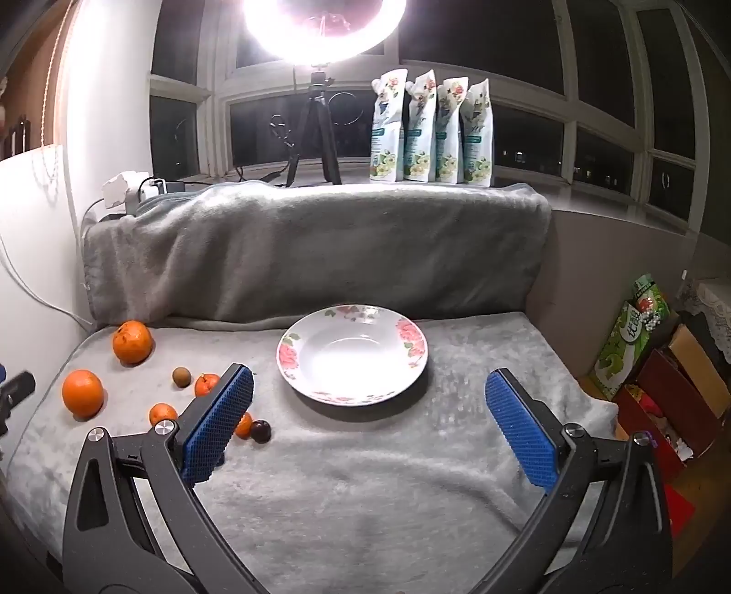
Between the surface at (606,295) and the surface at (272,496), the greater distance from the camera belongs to the surface at (606,295).
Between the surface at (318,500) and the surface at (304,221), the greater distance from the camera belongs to the surface at (304,221).
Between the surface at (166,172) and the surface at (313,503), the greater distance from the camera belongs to the surface at (166,172).
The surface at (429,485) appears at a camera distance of 19.4 cm.
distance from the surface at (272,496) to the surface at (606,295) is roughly 68.9 cm
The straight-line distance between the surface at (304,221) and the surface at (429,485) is 32.5 cm.
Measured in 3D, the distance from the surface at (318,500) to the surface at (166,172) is 100.5 cm.
